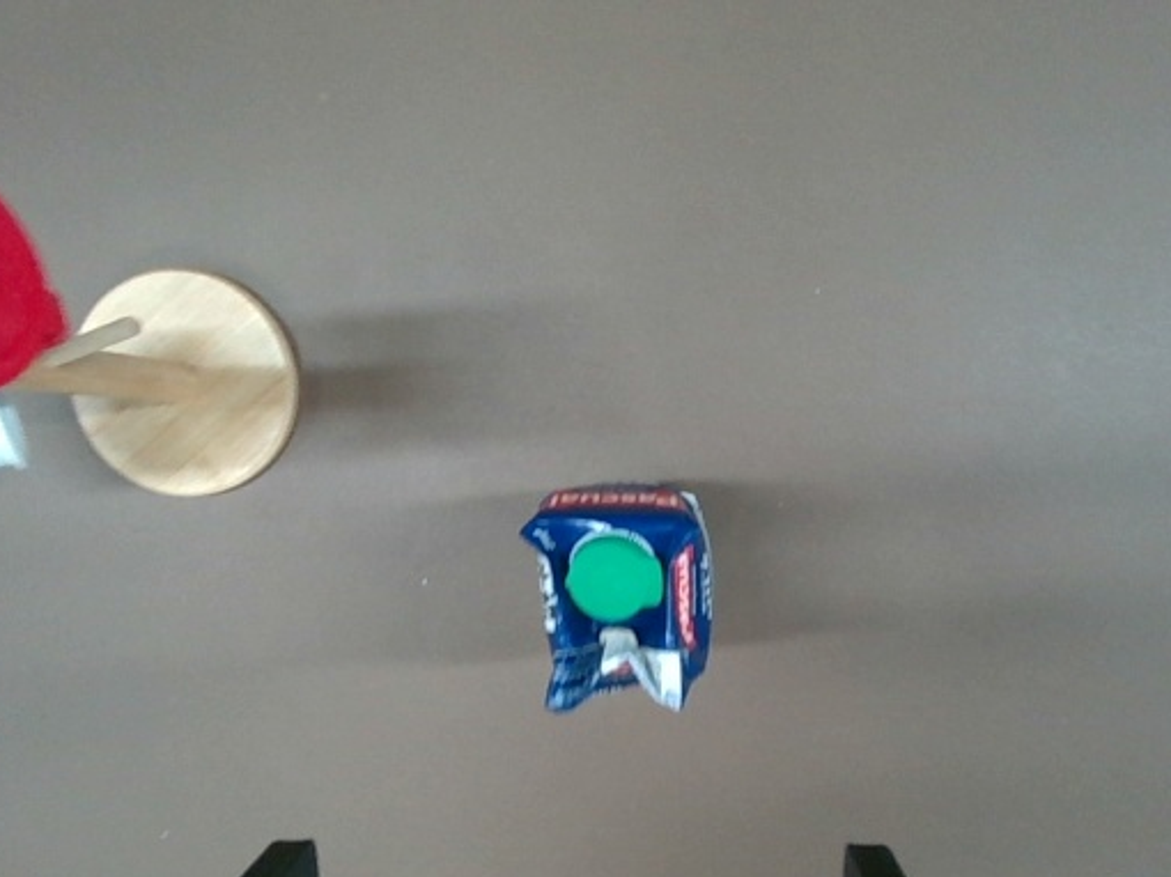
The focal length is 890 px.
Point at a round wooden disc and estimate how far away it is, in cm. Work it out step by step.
Location: (198, 446)
Endpoints: (174, 494), (202, 273)
Span in pixels = sqrt((202 - 174)^2 + (494 - 273)^2) = 223 px
Real span: about 12.4 cm
Depth = focal length * real span / span in pixels = 890 * 12.4 / 223 = 49.5 cm
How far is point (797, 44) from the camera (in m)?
0.48
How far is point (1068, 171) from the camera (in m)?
0.49
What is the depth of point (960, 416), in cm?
50.7
